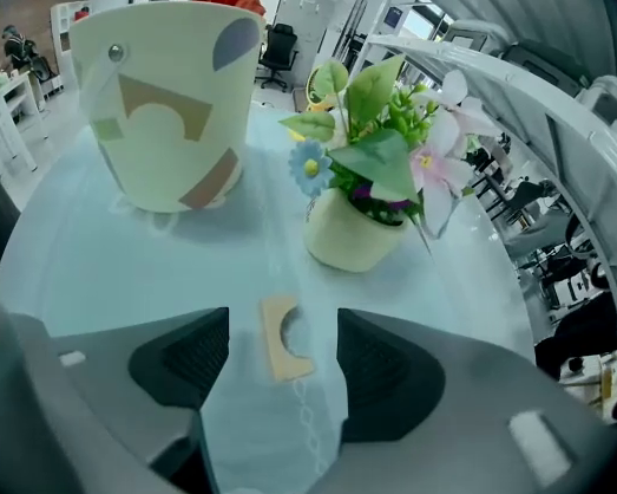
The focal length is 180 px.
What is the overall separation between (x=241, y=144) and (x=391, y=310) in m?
0.261

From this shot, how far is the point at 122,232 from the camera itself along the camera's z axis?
0.413 ft

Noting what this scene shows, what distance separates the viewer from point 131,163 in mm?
94

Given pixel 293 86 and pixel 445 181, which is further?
pixel 293 86

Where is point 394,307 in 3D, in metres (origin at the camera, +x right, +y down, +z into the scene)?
(0.106, 0.076, 0.209)

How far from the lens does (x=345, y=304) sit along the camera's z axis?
0.188 meters

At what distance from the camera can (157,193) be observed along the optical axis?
0.425ft

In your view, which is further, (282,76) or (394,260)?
(282,76)

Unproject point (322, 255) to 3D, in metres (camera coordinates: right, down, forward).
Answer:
(0.015, 0.010, 0.191)

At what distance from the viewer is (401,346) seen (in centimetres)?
5.7

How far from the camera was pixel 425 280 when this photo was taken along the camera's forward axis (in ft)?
0.831

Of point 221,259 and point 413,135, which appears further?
point 221,259

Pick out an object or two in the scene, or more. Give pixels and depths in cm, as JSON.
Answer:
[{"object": "flat wooden block", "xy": [274, 339], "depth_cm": 12.3}, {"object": "container", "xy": [162, 103], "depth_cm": 6.9}, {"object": "table", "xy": [133, 267], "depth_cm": 12.1}, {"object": "potted flowers", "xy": [365, 209], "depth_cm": 15.6}]

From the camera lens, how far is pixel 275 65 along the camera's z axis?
1.983m

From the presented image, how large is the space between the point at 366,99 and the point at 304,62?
395.5 cm

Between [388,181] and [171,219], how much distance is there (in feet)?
0.663

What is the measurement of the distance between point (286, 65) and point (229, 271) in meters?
3.571

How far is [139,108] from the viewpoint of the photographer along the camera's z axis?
0.062 meters
